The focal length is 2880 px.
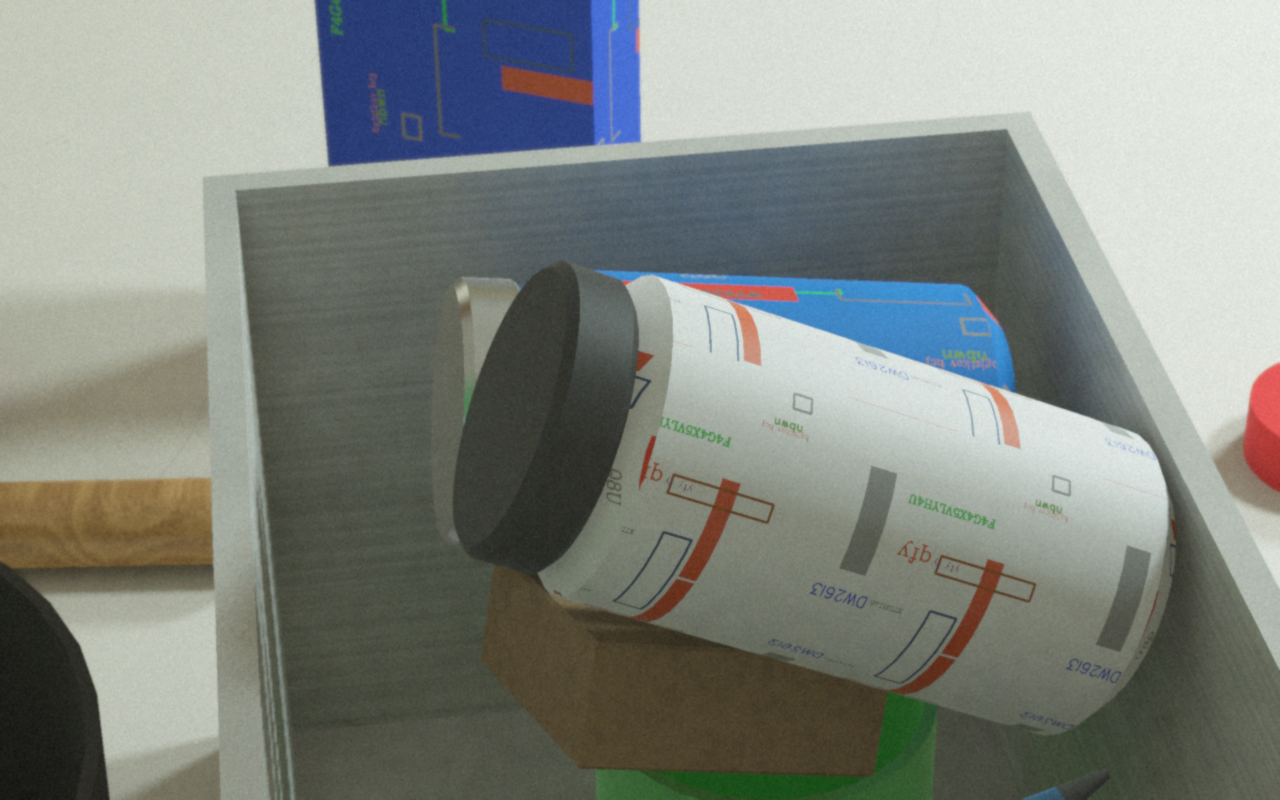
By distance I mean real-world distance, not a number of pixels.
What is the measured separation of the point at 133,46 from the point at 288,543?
1.378 ft

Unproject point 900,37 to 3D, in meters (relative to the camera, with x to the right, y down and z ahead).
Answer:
(0.100, -0.138, 1.101)

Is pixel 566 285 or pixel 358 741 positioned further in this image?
pixel 358 741

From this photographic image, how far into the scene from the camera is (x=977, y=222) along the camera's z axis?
2.323ft

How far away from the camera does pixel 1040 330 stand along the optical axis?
0.679 m

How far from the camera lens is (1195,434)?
58.8cm

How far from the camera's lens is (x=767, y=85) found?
1.071 m

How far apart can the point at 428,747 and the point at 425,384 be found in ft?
0.356

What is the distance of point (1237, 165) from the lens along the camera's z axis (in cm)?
101.8

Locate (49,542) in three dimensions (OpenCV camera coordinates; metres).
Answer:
(-0.168, 0.040, 0.818)

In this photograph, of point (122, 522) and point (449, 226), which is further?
point (122, 522)

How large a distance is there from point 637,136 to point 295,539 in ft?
0.696

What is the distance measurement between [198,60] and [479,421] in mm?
553

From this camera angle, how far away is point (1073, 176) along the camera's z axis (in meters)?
1.013

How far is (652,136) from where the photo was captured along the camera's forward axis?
3.412 feet

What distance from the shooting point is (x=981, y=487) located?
0.556m

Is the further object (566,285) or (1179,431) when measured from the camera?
(1179,431)
